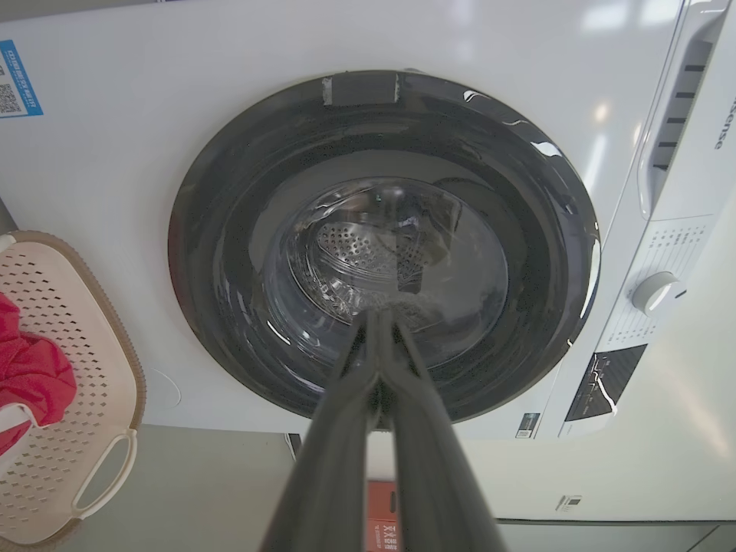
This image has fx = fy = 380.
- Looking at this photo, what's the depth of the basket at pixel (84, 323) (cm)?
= 46.7
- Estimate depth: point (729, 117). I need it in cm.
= 31.8
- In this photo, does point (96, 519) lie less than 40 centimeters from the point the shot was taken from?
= Nope.
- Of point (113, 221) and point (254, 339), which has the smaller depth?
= point (113, 221)
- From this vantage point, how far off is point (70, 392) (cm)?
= 46.3
